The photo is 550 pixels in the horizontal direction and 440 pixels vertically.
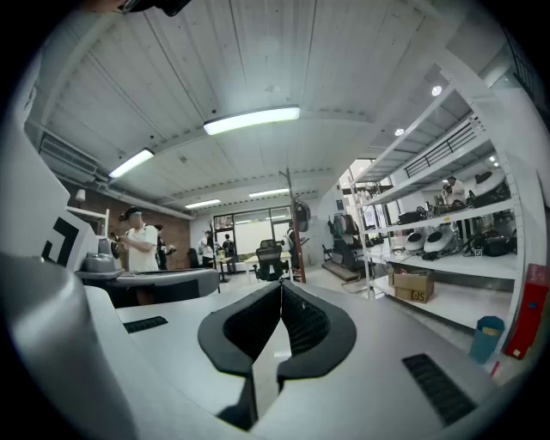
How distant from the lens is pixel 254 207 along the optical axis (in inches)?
197.23

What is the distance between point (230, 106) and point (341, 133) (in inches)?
75.95

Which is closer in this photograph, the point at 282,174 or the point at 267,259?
the point at 267,259

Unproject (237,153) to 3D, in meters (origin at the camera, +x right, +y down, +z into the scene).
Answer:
(-0.818, -1.288, 2.296)

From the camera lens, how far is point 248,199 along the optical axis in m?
4.949

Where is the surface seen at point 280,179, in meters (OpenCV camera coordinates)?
(0.026, -1.091, 3.408)

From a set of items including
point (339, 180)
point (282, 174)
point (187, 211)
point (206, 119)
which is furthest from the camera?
point (339, 180)

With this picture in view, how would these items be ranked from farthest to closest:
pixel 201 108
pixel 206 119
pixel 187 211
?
pixel 187 211, pixel 206 119, pixel 201 108

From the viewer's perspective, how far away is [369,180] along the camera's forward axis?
1.864 metres

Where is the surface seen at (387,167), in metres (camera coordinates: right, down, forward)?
(1.470, -0.717, 1.400)

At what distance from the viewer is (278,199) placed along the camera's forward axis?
5.152 metres

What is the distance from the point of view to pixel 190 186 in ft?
10.356

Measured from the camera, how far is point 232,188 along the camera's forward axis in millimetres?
3349

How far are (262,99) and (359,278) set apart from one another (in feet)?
11.152

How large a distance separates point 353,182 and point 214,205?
4.748 m

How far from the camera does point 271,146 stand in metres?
2.260

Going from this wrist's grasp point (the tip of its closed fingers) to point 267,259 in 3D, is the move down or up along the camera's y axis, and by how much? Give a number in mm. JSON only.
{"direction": "down", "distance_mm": 706}

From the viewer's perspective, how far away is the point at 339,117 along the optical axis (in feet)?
4.936

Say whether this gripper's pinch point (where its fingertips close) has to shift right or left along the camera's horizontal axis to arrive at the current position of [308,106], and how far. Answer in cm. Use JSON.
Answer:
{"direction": "right", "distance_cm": 40.5}

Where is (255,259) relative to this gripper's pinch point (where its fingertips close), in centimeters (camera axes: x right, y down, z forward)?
(-48.5, 76.2, 246.1)

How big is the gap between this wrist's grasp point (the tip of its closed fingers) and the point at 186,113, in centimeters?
220.4

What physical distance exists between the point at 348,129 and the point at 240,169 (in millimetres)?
2420

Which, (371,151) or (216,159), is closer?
(216,159)

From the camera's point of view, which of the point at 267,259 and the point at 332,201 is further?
the point at 332,201

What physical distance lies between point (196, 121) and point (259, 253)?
2341 mm

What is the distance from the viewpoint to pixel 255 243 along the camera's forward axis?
4875 millimetres

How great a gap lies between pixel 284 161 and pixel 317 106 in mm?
1469
